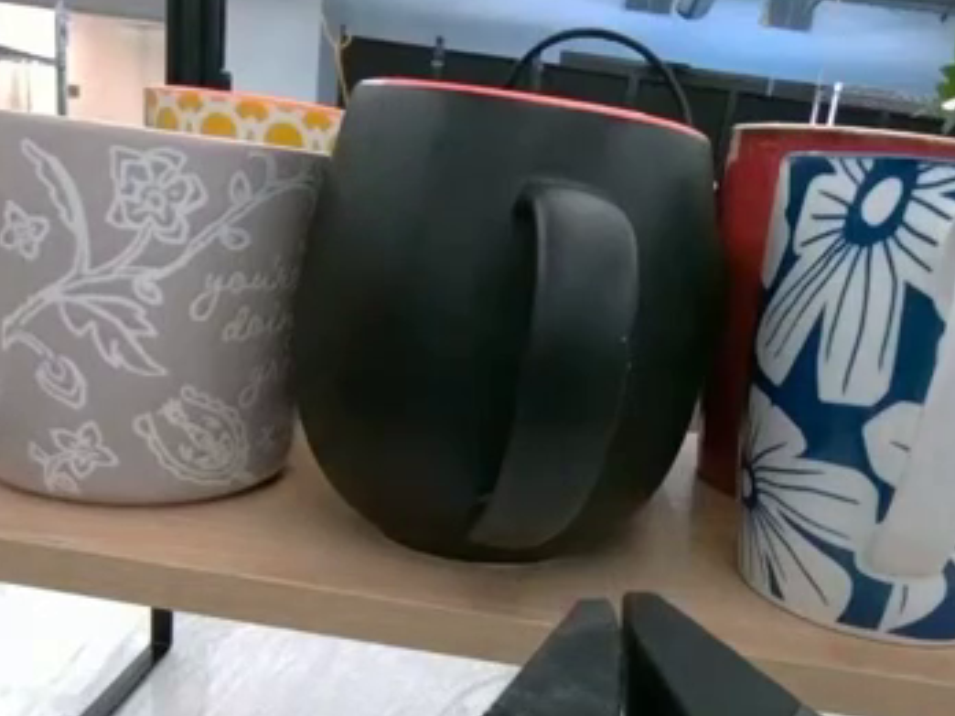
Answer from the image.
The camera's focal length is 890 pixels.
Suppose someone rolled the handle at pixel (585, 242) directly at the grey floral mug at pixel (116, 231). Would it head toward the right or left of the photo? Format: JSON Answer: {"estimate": "left"}
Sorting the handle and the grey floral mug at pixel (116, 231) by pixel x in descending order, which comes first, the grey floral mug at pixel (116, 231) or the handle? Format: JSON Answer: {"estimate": "the handle"}
